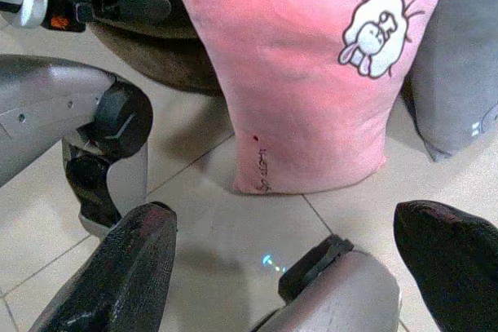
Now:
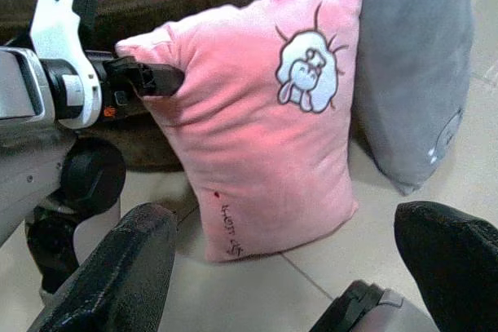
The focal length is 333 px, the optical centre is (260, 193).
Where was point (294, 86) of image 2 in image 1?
[358, 49]
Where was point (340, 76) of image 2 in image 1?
[406, 43]
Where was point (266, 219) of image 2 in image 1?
[298, 167]
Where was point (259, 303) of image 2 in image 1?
[275, 236]
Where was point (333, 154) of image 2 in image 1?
[376, 117]
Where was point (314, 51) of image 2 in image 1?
[388, 15]
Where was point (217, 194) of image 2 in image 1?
[256, 138]
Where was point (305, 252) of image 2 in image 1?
[325, 198]
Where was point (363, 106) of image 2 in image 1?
[420, 68]
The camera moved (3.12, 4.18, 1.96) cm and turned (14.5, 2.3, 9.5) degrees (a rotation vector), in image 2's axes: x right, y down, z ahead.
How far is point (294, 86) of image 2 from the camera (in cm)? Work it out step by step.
In image 1: (358, 49)
Lens distortion: small
Corrected for the turn = (358, 49) rotated by (-14.5, -2.3, -9.5) degrees = (321, 130)
Shift in y = 130 - 86 = 44 px
Pixels from centre = 130 - 193 = -63 px
Depth = (focal length * move down - pixels from centre * move ahead) / shift = (333 * 4.18 - (-63) * 1.96) / 44 = (1391.94 - (-123.48)) / 44 = 1515.42 / 44 = 34.4 cm
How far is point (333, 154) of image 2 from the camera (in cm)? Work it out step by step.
In image 1: (376, 117)
Lens distortion: small
Corrected for the turn = (376, 117) rotated by (-14.5, -2.3, -9.5) degrees = (351, 186)
Shift in y = 186 - 154 = 32 px
Pixels from centre = 186 - 193 = -7 px
Depth = (focal length * move down - pixels from centre * move ahead) / shift = (333 * 4.18 - (-7) * 1.96) / 32 = (1391.94 - (-13.72)) / 32 = 1405.66 / 32 = 43.9 cm
